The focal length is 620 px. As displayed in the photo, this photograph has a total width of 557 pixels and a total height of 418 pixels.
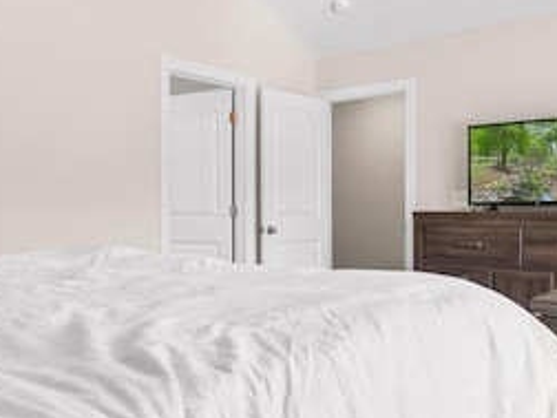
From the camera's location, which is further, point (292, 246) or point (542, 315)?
point (292, 246)

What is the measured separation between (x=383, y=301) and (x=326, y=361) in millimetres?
283

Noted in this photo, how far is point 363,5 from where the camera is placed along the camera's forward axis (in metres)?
4.49

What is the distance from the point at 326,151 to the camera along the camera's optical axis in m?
5.11

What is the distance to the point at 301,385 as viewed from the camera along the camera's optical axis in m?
0.78

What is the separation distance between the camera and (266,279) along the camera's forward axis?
1.47 m

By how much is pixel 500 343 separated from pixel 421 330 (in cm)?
22

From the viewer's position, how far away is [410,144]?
4751 mm

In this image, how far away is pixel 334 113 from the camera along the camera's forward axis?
6.62 m

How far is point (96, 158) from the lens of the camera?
3586mm

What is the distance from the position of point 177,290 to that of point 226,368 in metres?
0.62

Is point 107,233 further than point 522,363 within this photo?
Yes

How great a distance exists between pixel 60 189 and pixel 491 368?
2808 mm

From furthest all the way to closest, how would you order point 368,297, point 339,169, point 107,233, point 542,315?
point 339,169 > point 107,233 > point 542,315 > point 368,297

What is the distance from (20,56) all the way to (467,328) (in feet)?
9.48

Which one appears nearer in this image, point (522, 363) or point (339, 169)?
point (522, 363)

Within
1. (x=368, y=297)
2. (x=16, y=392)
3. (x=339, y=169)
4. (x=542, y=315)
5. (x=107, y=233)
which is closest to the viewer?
(x=16, y=392)

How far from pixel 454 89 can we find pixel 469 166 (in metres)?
0.62

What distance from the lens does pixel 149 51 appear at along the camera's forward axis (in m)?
3.85

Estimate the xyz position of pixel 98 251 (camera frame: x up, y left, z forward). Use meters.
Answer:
(-0.14, 0.58, 2.00)

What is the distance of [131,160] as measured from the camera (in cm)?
377

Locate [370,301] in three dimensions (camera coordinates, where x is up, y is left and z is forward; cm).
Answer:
(-17, -16, 110)

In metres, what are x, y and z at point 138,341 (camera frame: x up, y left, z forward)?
(-0.18, 0.19, 0.82)
